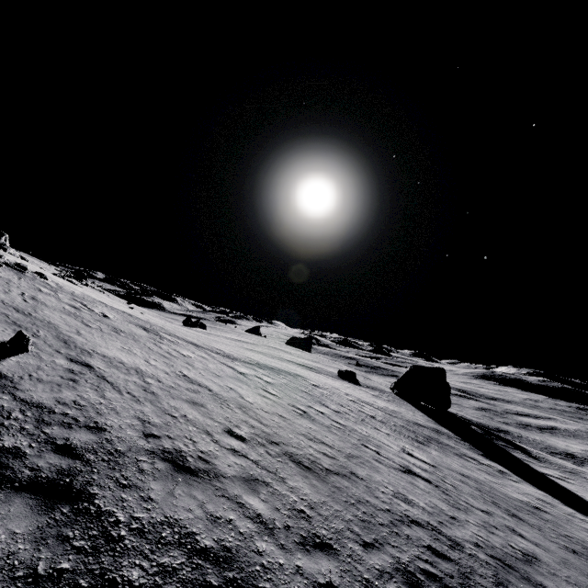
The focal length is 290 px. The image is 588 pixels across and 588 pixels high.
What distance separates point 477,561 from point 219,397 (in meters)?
9.74

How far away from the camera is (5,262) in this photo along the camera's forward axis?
1889cm

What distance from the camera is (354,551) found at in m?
6.52

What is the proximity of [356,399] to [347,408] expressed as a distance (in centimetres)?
702

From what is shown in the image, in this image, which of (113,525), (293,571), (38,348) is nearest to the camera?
(113,525)

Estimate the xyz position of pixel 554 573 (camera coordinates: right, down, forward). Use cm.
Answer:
(816, 876, 921)

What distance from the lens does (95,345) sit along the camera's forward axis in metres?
12.2

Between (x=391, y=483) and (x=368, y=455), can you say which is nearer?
(x=391, y=483)

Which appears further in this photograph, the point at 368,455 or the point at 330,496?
the point at 368,455

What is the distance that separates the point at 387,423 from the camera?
21.4 metres

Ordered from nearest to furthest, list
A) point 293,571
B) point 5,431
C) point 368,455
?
point 293,571
point 5,431
point 368,455

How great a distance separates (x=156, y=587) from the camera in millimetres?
4207

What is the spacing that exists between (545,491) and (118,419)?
2723 centimetres

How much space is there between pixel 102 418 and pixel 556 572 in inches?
571

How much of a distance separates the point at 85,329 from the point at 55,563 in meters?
12.1

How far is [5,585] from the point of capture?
3592 mm

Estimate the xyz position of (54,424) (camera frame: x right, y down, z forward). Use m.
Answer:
(-5.42, 2.97, 6.66)

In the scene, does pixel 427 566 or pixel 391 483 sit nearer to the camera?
pixel 427 566

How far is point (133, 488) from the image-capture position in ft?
19.0

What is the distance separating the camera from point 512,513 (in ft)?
43.2

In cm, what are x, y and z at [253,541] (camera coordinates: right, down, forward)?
(-79, 477, 566)

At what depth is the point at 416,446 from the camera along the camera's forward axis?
1795 centimetres

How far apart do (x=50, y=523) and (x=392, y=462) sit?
490 inches
